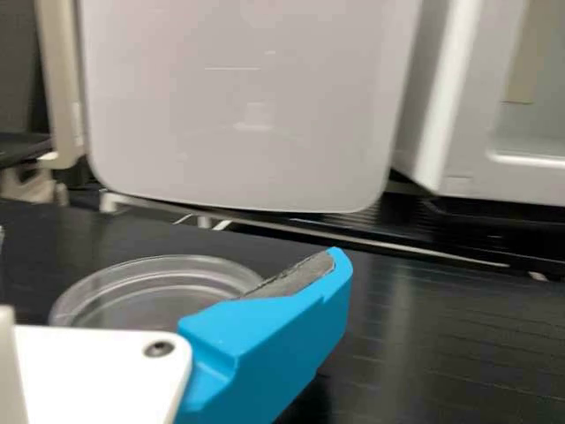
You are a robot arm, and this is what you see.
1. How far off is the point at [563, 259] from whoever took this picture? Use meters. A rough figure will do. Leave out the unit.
0.32
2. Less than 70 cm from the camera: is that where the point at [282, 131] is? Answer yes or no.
yes
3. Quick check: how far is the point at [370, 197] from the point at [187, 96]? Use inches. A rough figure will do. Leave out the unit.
7
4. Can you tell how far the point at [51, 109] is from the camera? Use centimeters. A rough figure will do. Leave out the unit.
54
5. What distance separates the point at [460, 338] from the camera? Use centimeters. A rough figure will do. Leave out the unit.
20
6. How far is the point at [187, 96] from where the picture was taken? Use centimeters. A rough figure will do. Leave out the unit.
35
